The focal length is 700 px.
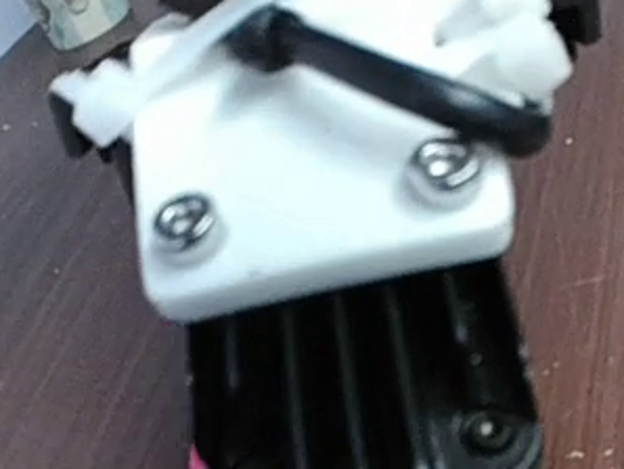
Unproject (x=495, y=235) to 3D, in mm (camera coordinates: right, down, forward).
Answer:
(17, 0, 64)

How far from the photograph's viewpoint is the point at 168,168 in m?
0.08

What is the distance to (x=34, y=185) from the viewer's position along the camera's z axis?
1.364ft

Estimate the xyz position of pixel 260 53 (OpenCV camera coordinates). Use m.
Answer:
(-0.006, -0.020, 0.079)

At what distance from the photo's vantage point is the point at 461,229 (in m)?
0.06

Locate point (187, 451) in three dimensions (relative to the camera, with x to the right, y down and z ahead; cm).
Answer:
(-4.5, 7.4, 23.8)

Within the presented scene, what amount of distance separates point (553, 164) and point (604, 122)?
37mm

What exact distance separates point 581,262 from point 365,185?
19.7cm

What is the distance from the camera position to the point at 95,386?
0.907 feet

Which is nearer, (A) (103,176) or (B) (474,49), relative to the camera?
(B) (474,49)

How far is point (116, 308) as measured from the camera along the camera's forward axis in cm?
30.6

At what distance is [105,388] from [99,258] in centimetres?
8.3

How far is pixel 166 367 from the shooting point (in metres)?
0.27

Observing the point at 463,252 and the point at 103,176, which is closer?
the point at 463,252

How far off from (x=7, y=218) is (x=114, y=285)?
0.13 m

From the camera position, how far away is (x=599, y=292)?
23.0 centimetres

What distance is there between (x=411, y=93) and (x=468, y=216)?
1.4 centimetres

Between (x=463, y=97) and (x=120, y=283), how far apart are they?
27.3 cm

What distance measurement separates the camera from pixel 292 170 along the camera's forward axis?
0.07 meters

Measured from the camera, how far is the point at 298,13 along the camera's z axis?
0.253 feet
